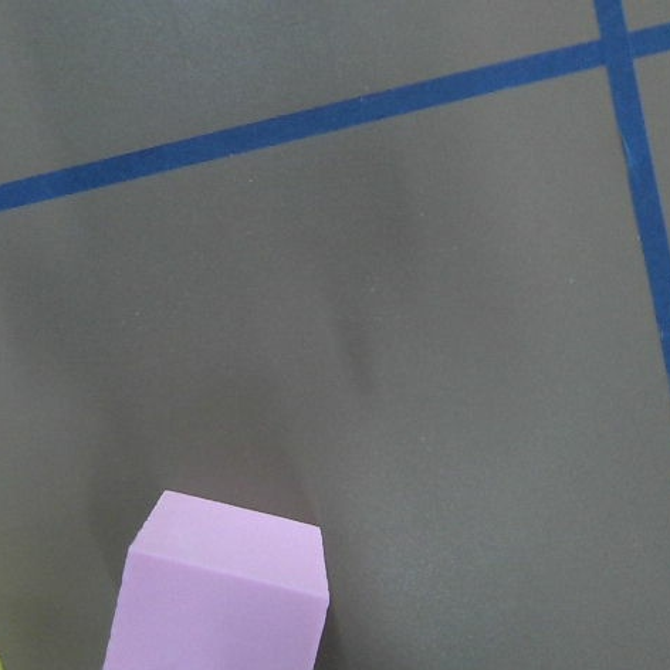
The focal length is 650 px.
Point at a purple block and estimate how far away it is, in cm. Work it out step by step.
Location: (222, 602)
Edge pixels: (123, 583), (322, 626)
Size in the image = sqrt((322 - 123)^2 + (626 - 583)^2) = 204 px
Actual size ≈ 5.9 cm
Distance = focal length * actual size / size in the image = 650 * 5.9 / 204 = 18.8 cm
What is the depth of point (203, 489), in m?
0.259
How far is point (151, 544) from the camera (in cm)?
19.6
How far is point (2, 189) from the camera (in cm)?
25.5
